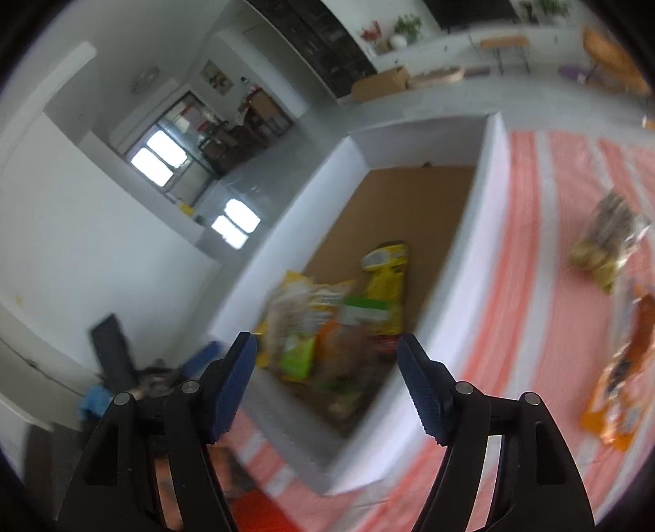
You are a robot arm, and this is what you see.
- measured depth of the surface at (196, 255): 1.7 metres.
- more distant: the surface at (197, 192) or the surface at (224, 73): The surface at (197, 192).
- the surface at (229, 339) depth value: 0.4 metres.
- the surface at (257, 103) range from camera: 3.2 metres.
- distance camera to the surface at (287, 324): 0.3 metres.
